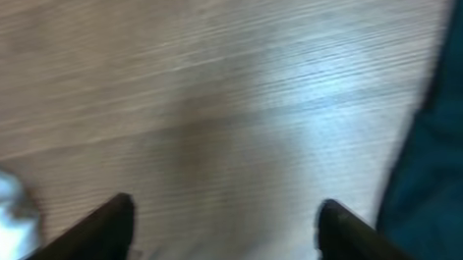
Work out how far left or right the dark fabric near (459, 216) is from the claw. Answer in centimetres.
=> Just about 17.1 centimetres right.
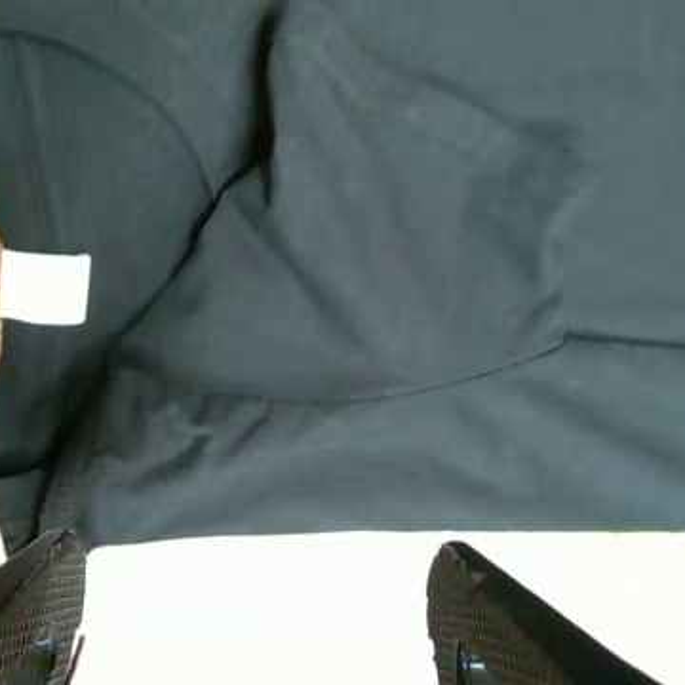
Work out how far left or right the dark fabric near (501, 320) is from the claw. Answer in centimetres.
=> Just about 10.9 centimetres right.
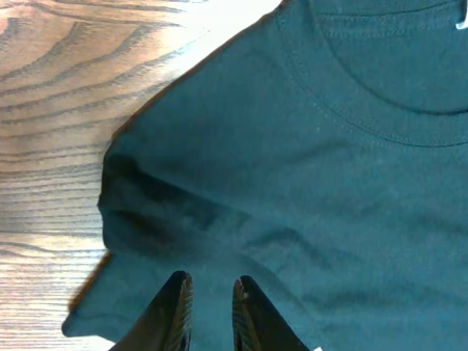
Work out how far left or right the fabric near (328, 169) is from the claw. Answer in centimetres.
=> Just about 7.0 centimetres right.
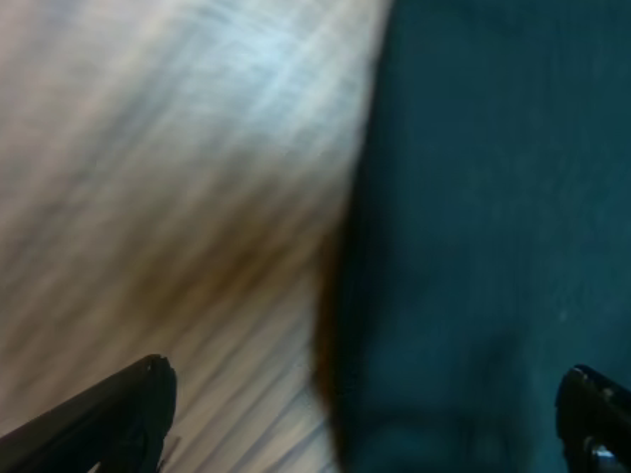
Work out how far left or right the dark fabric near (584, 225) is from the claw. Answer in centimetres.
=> Just about 6.7 centimetres right.
